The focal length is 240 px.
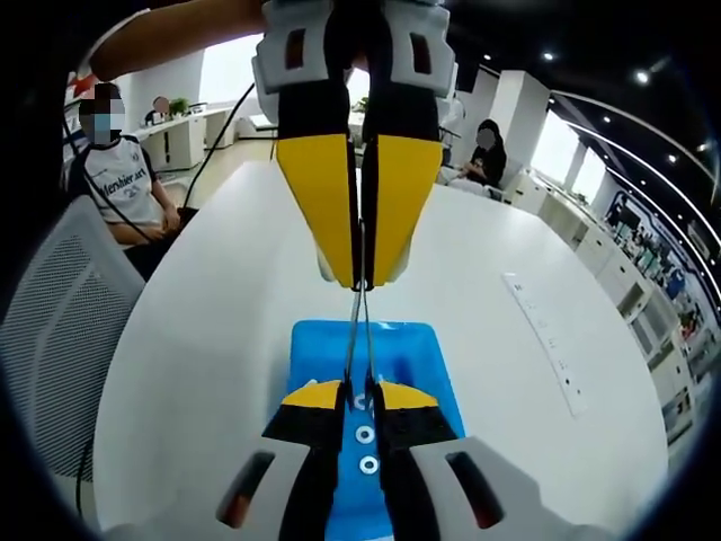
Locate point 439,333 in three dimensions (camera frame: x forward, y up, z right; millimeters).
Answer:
(270, -70, 92)

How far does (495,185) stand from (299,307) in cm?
224.2

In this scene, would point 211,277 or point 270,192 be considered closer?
point 211,277

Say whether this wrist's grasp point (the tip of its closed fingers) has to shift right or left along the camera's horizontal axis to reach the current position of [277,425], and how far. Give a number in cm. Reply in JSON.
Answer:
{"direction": "left", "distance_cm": 3.3}

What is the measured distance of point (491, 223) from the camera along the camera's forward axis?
1.907 ft

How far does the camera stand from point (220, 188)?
0.44 meters

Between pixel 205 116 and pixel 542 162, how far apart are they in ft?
19.52

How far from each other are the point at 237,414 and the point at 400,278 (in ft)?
0.86

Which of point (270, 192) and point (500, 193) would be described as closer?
point (270, 192)

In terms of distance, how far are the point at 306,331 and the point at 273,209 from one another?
30.7cm

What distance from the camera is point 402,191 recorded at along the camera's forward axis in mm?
67

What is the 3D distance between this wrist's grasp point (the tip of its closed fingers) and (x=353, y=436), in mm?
82

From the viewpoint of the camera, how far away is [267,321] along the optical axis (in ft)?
0.77

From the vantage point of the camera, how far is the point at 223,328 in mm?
214

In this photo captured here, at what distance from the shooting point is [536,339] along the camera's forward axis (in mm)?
287

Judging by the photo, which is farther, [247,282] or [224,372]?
[247,282]

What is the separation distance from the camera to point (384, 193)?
0.07m

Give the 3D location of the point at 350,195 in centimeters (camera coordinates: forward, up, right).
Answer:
(6.7, 2.3, -0.4)

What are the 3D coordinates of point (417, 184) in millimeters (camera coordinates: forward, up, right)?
(67, 27, 16)

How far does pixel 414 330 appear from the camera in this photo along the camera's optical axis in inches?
8.07

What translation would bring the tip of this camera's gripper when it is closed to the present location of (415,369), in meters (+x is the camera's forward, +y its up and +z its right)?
(0.087, -0.028, 0.046)

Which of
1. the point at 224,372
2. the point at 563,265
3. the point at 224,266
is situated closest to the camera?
the point at 224,372

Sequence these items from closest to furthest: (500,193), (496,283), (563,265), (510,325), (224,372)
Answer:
(224,372) < (510,325) < (496,283) < (563,265) < (500,193)

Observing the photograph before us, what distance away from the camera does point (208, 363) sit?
0.595 feet

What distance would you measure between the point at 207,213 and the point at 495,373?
0.52 metres

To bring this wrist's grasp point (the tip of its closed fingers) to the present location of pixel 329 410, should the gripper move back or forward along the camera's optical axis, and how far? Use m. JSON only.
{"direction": "back", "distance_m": 0.048}

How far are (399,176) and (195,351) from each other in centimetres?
23.9
